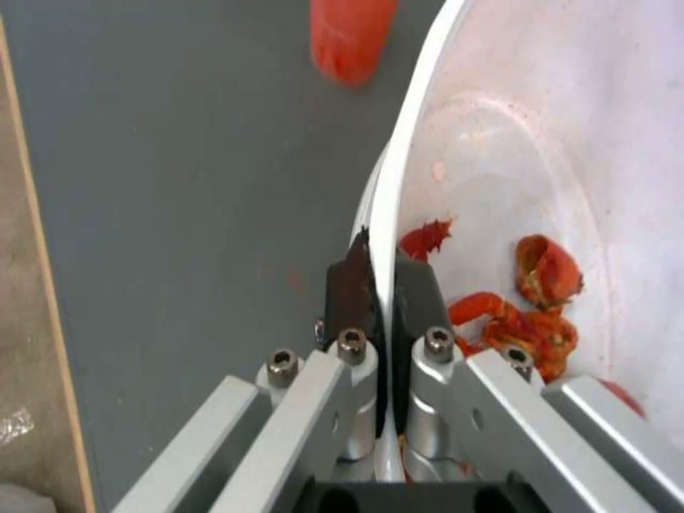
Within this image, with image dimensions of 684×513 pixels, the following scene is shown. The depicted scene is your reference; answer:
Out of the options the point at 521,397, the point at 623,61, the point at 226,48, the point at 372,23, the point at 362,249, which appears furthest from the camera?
the point at 226,48

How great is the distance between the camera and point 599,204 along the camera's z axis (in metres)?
0.21

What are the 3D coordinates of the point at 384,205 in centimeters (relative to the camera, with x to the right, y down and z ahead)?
(1.4, -1.2, 11.4)

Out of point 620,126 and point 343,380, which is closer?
point 343,380

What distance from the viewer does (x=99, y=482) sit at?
0.17 m

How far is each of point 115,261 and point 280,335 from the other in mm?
105

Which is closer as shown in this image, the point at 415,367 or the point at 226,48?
the point at 415,367

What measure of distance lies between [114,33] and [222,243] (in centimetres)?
15.2

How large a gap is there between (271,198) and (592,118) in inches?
7.84

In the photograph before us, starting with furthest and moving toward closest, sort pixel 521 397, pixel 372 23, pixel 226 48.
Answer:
pixel 226 48 → pixel 372 23 → pixel 521 397

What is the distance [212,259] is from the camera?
8.61 inches

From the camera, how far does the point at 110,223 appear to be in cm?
21.4

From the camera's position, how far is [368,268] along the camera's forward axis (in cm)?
11.5

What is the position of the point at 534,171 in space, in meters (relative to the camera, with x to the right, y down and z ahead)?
(0.116, -0.038, 0.209)

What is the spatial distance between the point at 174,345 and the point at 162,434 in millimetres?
36

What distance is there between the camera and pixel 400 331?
9.9cm

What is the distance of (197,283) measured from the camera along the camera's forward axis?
21.3cm

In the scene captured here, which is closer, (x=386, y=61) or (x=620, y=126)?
(x=620, y=126)

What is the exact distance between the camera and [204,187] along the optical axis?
0.760 ft

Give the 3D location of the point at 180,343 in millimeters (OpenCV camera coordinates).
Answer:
(-95, 39, 202)

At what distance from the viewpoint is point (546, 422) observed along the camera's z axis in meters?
0.07

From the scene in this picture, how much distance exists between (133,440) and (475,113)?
0.23 metres
